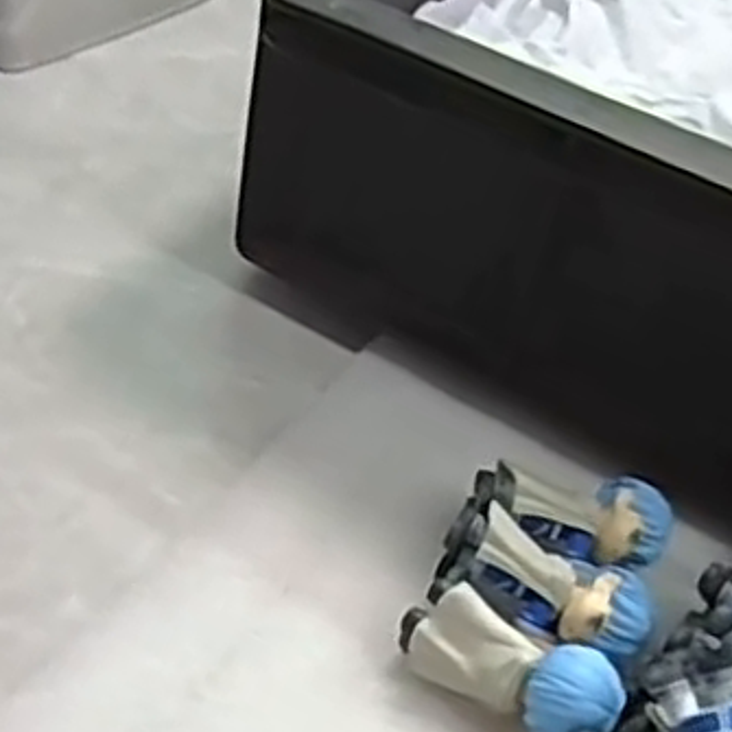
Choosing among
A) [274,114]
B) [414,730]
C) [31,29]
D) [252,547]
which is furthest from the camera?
[31,29]

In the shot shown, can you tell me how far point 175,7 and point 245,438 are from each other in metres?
0.307

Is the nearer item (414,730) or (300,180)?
(414,730)

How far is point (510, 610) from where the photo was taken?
38.6 centimetres

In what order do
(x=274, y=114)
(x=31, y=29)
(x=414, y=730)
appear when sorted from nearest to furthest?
(x=414, y=730) → (x=274, y=114) → (x=31, y=29)

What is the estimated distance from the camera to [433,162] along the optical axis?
433mm

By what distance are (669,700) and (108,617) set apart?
6.35 inches

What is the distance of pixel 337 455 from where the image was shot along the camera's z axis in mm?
440

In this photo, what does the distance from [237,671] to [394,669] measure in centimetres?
4.6

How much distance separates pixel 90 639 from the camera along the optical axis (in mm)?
375

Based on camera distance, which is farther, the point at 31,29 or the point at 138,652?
the point at 31,29

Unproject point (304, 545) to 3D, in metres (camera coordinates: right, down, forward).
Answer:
(-0.019, 0.057, 0.412)

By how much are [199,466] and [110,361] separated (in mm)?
61

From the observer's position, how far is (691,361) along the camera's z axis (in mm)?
446

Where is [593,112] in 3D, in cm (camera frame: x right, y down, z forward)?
(6.7, -7.5, 39.4)

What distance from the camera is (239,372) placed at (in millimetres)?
467

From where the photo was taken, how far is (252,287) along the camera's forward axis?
0.512 metres

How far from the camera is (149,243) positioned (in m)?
0.519

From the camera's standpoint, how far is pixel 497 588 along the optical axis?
388mm

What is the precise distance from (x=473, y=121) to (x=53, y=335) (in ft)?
0.565

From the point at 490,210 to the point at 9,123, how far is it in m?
0.251

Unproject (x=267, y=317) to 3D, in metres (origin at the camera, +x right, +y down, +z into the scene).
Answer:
(-0.037, -0.018, 0.494)

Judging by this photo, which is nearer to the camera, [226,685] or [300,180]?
[226,685]
